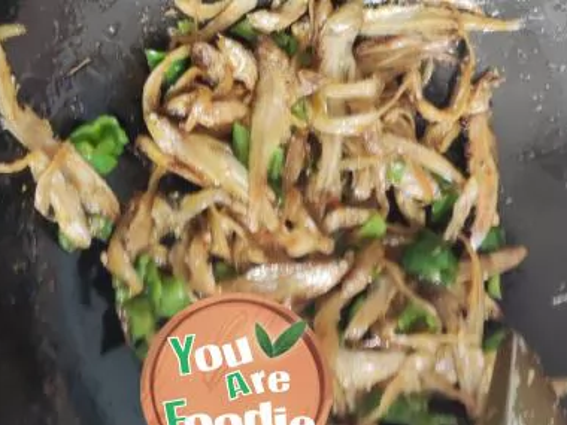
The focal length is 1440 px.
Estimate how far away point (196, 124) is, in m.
0.508
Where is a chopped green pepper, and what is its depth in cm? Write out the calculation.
Location: (100, 142)
Endpoints: (93, 121), (109, 172)
Size in pixels = sqrt((109 - 93)**2 + (172 - 121)**2) = 53 px
Physical size ~ 1.9 cm
Distance from the camera = focal length * physical size / size in pixels = 1440 * 1.9 / 53 = 51.6 cm
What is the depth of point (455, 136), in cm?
52.1
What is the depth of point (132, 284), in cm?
51.7
